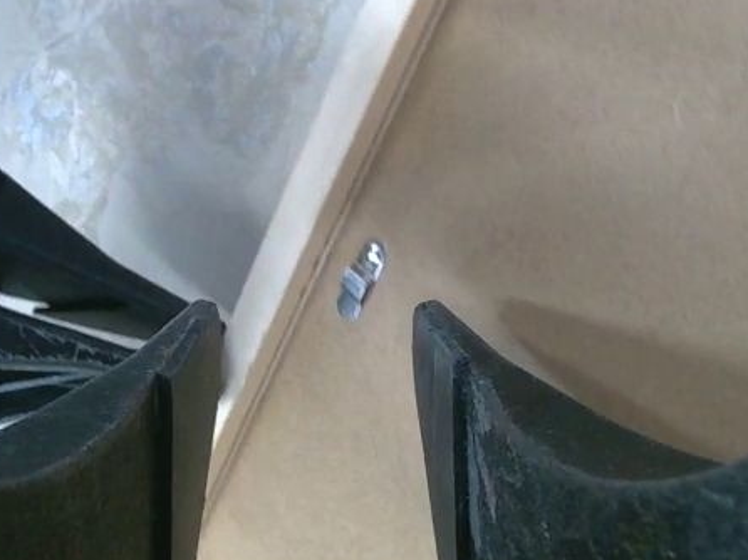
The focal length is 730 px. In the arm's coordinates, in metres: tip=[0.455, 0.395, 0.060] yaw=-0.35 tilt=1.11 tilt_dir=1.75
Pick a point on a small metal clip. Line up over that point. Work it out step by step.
Small metal clip: at (366, 269)
Spot straight below the gripper: (427, 301)
Offset right in the image ≈ -0.018 m
Offset up in the image ≈ 0.007 m
Image right, in the arm's axes = (cos(yaw), sin(yaw)) = (cos(-0.35), sin(-0.35)) = (0.939, -0.343)
Image up, in the arm's axes = (-sin(yaw), cos(yaw)) = (0.343, 0.939)
Move = offset right × image right + offset up × image up = -0.018 × (0.939, -0.343) + 0.007 × (0.343, 0.939) = (-0.015, 0.013) m
Goal = tip + move = (0.455, 0.395) + (-0.015, 0.013) = (0.440, 0.408) m
Distance to move = √((-0.015)² + 0.013²) = 0.01985 m
Already lined up (within 0.02 m)? 0.01985 < 0.02, so yes
